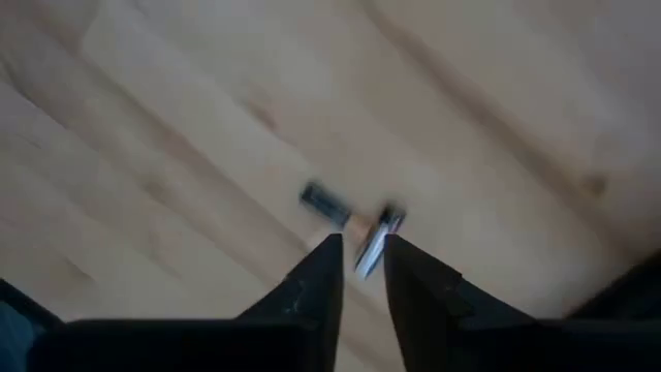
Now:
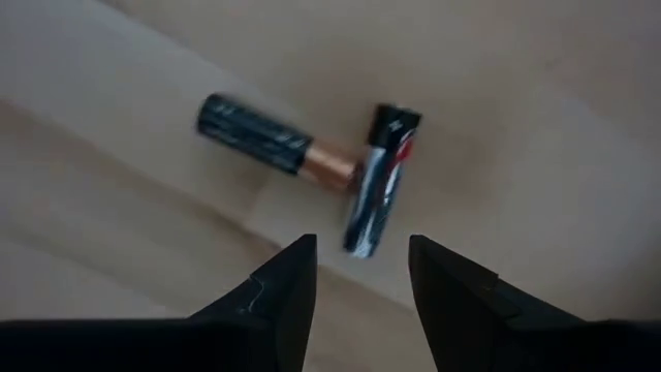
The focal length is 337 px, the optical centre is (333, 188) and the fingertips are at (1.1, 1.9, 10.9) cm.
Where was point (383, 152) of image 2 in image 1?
[385, 227]
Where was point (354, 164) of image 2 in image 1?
[369, 229]
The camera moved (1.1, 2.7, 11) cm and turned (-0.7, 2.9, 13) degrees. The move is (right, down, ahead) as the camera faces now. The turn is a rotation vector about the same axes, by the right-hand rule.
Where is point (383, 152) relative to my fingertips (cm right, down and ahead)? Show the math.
In image 1: (385, 227)
Lens distortion: small
Without the rotation = (385, 227) rotated by (0.7, -2.9, -13) degrees = (375, 212)
Disparity in y = 212 − 152 = 60 px
Pixels from centre = 212 − 188 = 24 px
Depth = (focal length × move down − pixels from centre × move ahead) / disparity = (337 × 2.7 − 24 × 11) / 60 = (909.9 − 264) / 60 = 645.9 / 60 = 10.8 cm
Right of the camera = (x − centre x) × depth / focal length = (383 − 333) × 10.8 / 337 = 1.6 cm
Down from the camera = (y − centre y) × depth / focal length = (152 − 188) × 10.8 / 337 = -1.2 cm
Offset = (right, down, depth) − fingertips = (1.6, -1.2, 10.8) − (1.1, 1.9, 10.9) = (0.5, -3.1, -0.1) cm
Between the fingers? no
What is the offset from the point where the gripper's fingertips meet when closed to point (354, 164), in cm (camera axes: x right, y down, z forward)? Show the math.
In image 1: (369, 229)
Lens distortion: small
Without the rotation = (369, 229) rotated by (0.7, -2.9, -13) degrees = (360, 218)
Disparity in y = 218 − 164 = 54 px
Pixels from centre = 218 − 188 = 30 px
Depth = (focal length × move down − pixels from centre × move ahead) / disparity = (337 × 2.7 − 30 × 11) / 54 = (909.9 − 330) / 54 = 579.9 / 54 = 10.7 cm
Right of the camera = (x − centre x) × depth / focal length = (354 − 333) × 10.7 / 337 = 0.7 cm
Down from the camera = (y − centre y) × depth / focal length = (164 − 188) × 10.7 / 337 = -0.8 cm
Offset = (right, down, depth) − fingertips = (0.7, -0.8, 10.7) − (1.1, 1.9, 10.9) = (-0.4, -2.7, -0.2) cm
Between the fingers? no
